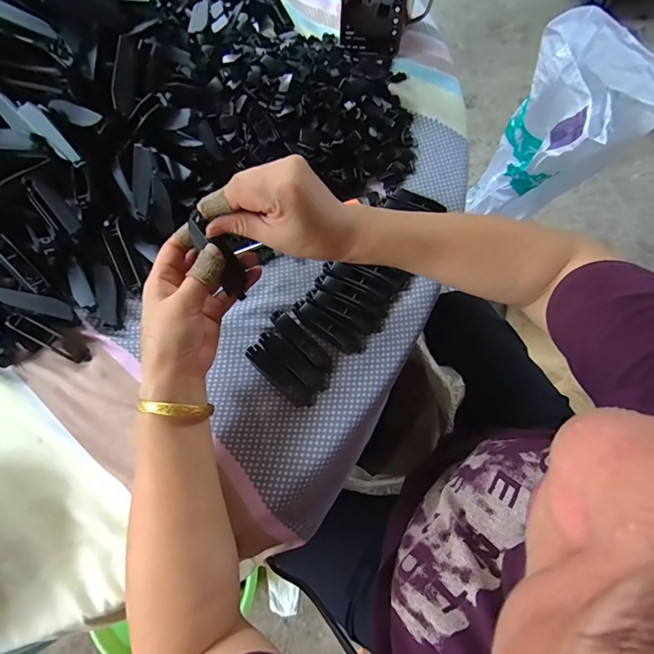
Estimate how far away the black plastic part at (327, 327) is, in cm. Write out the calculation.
Edges: (293, 305), (361, 351)
Real size ≈ 7.8 cm
Size in pixels = √((361 - 293)² + (351 - 305)²) = 82 px
Focal length ≈ 390 px
Distance from the camera = focal length · real size / size in pixels = 390 · 7.8 / 82 = 37.1 cm
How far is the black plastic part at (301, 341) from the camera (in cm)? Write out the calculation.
Edges: (273, 314), (331, 368)
Real size ≈ 7.7 cm
Size in pixels = √((331 - 273)² + (368 - 314)²) = 79 px
Distance from the camera = focal length · real size / size in pixels = 390 · 7.7 / 79 = 38.0 cm
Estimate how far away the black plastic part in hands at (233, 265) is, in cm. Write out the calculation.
Edges: (190, 213), (245, 296)
Real size ≈ 8.0 cm
Size in pixels = √((245 - 190)² + (296 - 213)²) = 100 px
Distance from the camera = focal length · real size / size in pixels = 390 · 8.0 / 100 = 31.2 cm
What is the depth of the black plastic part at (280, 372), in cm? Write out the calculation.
Edges: (247, 349), (311, 405)
Real size ≈ 7.9 cm
Size in pixels = √((311 - 247)² + (405 - 349)²) = 85 px
Distance from the camera = focal length · real size / size in pixels = 390 · 7.9 / 85 = 36.2 cm
